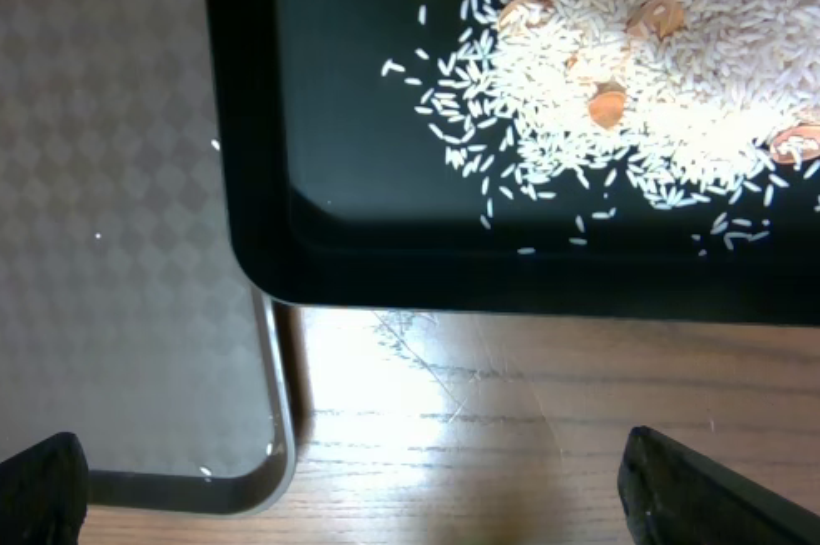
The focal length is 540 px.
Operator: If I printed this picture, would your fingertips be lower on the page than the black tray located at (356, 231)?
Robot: yes
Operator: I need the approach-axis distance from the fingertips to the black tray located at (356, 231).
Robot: 5.6 inches
